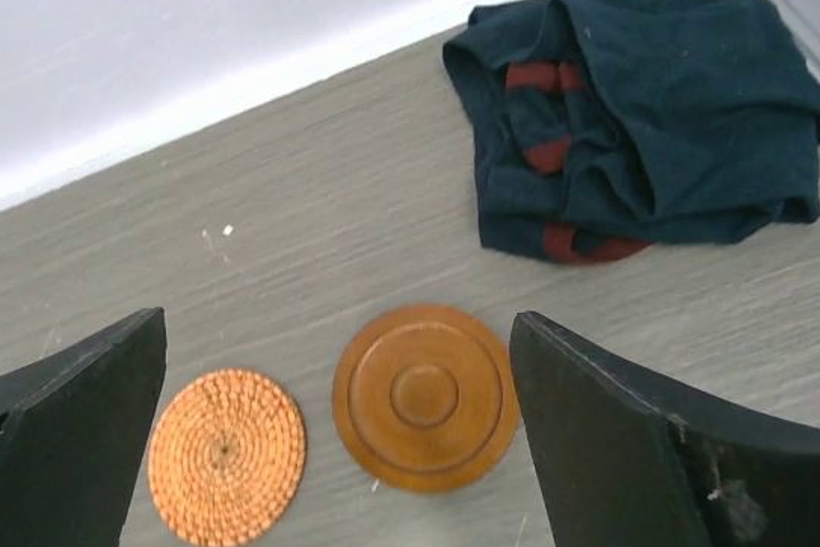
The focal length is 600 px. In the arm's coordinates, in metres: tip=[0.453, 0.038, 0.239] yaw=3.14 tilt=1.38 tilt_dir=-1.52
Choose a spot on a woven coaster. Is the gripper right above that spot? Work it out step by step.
Woven coaster: at (225, 464)
Where the gripper would land: (444, 462)
Offset right in the image ≈ -0.135 m
Offset up in the image ≈ 0.006 m
Image right, in the arm's axes = (cos(yaw), sin(yaw)) = (cos(3.14), sin(3.14)) = (-1.000, 0.002)
Image up, in the arm's axes = (-sin(yaw), cos(yaw)) = (-0.002, -1.000)
Move = offset right × image right + offset up × image up = -0.135 × (-1.000, 0.002) + 0.006 × (-0.002, -1.000) = (0.135, -0.006) m
New position = tip + move = (0.453, 0.038) + (0.135, -0.006) = (0.588, 0.032) m
Distance to move = √(0.135² + (-0.006)²) = 0.135 m
Lined up (within 0.02 m)? 0.135 ≥ 0.02, so no
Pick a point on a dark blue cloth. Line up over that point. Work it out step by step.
Dark blue cloth: at (645, 103)
Where the gripper would land: (444, 462)
Offset right in the image ≈ 0.131 m
Offset up in the image ≈ 0.167 m
Image right, in the arm's axes = (cos(yaw), sin(yaw)) = (cos(3.14), sin(3.14)) = (-1.000, 0.002)
Image up, in the arm's axes = (-sin(yaw), cos(yaw)) = (-0.002, -1.000)
Move = offset right × image right + offset up × image up = 0.131 × (-1.000, 0.002) + 0.167 × (-0.002, -1.000) = (-0.131, -0.167) m
New position = tip + move = (0.453, 0.038) + (-0.131, -0.167) = (0.322, -0.129) m
Distance to move = √((-0.131)² + (-0.167)²) = 0.212 m
Lined up before moving (within 0.02 m)? 0.212 ≥ 0.02, so no
